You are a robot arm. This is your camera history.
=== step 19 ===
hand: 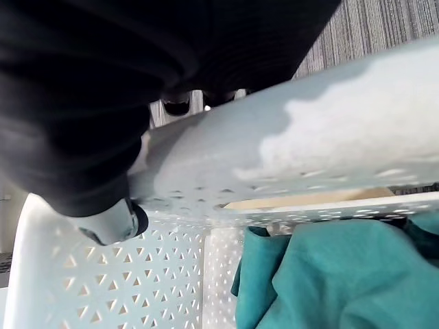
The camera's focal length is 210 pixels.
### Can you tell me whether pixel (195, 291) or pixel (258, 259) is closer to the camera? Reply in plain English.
Between pixel (195, 291) and pixel (258, 259), the one more in the foreground is pixel (258, 259).

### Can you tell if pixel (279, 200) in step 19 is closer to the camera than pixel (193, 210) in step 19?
No.

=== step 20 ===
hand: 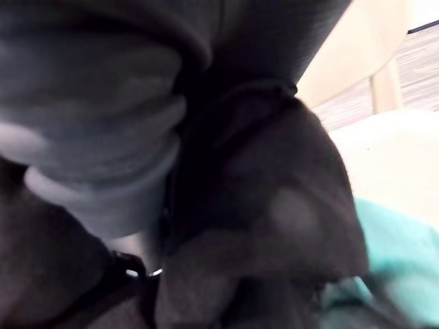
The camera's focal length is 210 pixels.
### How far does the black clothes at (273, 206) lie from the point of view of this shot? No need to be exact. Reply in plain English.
The depth of the black clothes at (273, 206) is 64 mm.

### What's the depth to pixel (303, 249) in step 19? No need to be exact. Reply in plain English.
Relative to the camera, pixel (303, 249) in step 19 sits at a depth of 158 mm.

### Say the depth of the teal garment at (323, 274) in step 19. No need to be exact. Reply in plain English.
From where the picture was taken, the teal garment at (323, 274) in step 19 is about 150 mm away.

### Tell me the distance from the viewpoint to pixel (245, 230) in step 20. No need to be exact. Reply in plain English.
Along the camera's viewing axis, pixel (245, 230) in step 20 is 62 mm out.

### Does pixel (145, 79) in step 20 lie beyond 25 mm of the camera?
Yes.

